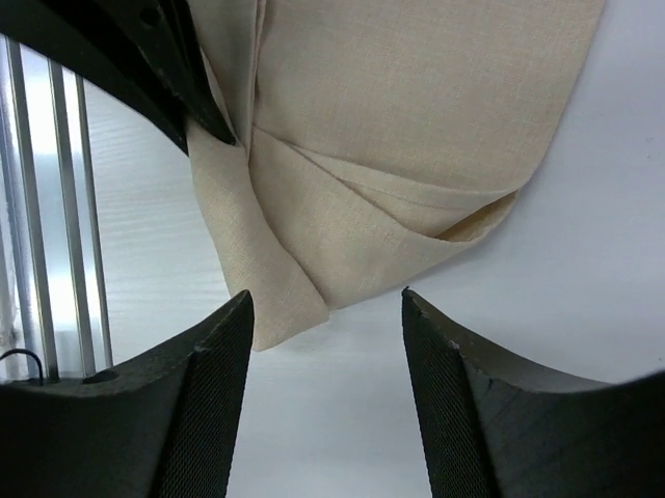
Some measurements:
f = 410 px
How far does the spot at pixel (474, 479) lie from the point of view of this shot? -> Roughly 3.0 inches.
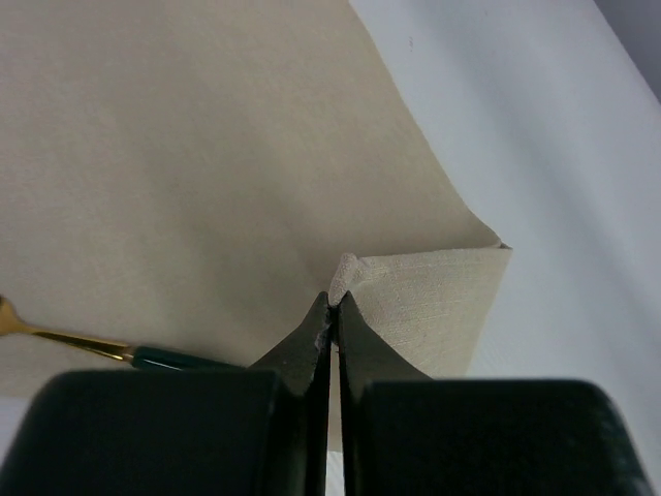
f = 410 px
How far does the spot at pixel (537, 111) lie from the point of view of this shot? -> Roughly 14.1 inches.
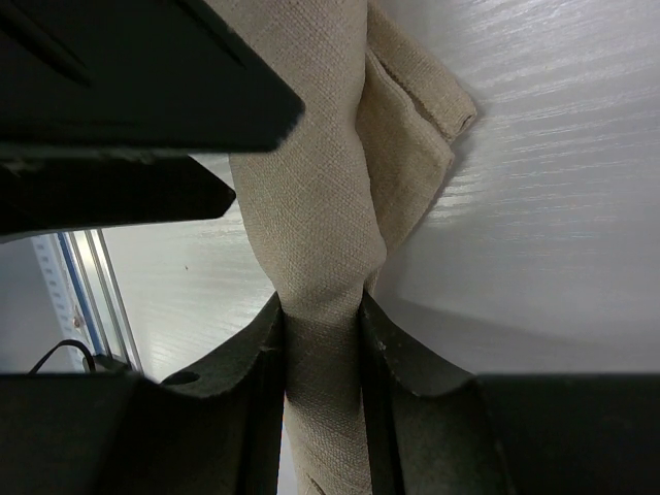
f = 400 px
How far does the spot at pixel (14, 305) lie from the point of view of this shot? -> Roughly 17.6 inches.
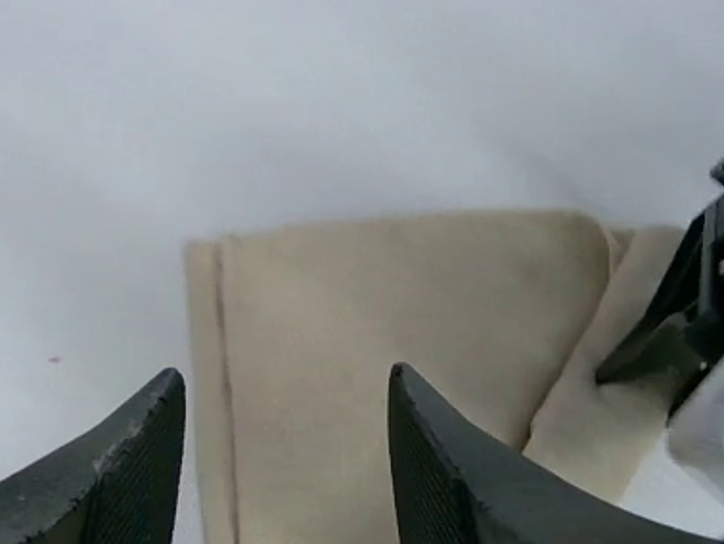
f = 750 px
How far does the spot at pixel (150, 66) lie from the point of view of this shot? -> Roughly 13.3 inches.
